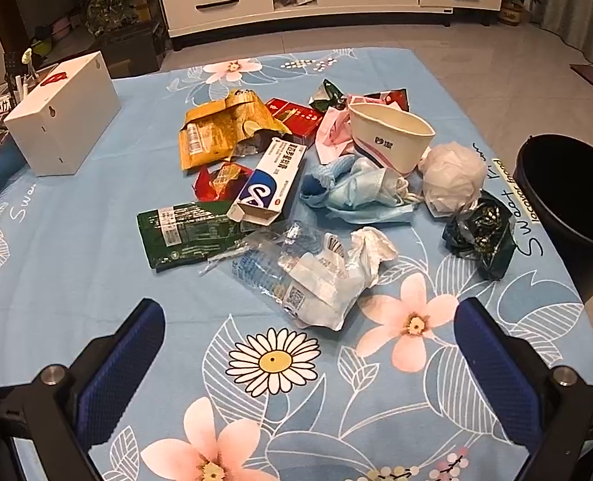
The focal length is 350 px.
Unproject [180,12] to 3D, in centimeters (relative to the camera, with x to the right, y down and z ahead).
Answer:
(-63.8, -120.0, 152.8)

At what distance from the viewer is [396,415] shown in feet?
0.783

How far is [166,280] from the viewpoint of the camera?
32.8 cm

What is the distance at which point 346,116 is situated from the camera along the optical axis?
38.6 centimetres

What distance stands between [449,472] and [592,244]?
0.898 feet

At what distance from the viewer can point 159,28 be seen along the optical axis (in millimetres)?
1523

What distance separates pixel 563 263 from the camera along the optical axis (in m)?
0.293

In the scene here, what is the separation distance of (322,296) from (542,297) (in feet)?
0.714

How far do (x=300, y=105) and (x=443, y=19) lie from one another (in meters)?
1.876

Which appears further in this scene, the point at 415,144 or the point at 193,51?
the point at 193,51

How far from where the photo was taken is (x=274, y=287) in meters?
0.295

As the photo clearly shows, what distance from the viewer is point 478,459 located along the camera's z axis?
0.205m

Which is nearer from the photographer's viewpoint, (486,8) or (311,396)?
(311,396)

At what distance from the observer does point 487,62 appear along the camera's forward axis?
1.418m

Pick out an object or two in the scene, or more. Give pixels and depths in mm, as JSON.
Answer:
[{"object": "table", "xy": [52, 293], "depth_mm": 325}, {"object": "paper cup", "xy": [388, 140], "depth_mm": 319}]

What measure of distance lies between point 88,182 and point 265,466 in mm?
420

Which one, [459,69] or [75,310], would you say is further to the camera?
[459,69]

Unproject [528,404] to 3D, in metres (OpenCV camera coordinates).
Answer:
(0.052, 0.040, 0.062)
